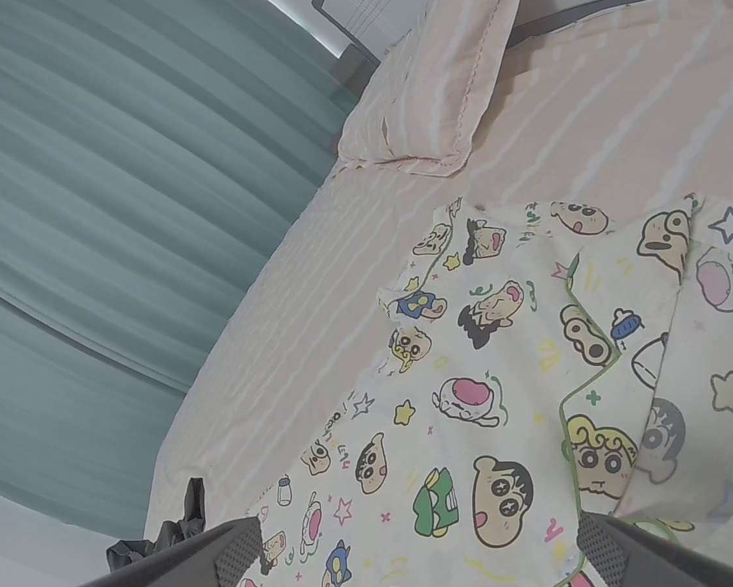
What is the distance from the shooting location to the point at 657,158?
20.6 cm

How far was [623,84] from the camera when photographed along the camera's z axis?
0.282 m

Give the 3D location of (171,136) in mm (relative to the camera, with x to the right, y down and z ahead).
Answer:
(-836, -685, 1317)

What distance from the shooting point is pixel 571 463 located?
13.8 cm

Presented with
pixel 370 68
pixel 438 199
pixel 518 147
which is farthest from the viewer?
pixel 370 68

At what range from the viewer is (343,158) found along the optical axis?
0.987 m

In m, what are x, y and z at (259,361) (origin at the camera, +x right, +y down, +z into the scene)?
(-0.229, 0.138, 0.692)

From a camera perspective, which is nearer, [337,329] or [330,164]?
[337,329]

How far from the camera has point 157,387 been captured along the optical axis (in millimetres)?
1600

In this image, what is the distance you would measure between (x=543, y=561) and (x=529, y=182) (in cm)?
32.6

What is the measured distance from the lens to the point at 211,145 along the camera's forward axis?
1.387 meters

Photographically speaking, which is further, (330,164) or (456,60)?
(330,164)

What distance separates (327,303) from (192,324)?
1312mm

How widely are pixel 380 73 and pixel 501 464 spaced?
1031 mm

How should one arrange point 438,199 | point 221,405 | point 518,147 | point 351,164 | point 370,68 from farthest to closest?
point 370,68
point 351,164
point 221,405
point 438,199
point 518,147

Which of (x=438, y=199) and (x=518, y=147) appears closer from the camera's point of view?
(x=518, y=147)

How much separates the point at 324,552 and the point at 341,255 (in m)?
0.472

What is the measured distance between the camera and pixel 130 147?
1.272 meters

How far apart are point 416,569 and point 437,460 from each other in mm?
77

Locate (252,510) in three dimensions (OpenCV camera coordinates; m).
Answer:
(-0.156, 0.273, 0.372)

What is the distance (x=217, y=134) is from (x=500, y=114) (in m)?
1.321

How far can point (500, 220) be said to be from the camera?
28.2 cm

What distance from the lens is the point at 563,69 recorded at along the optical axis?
1.286 ft
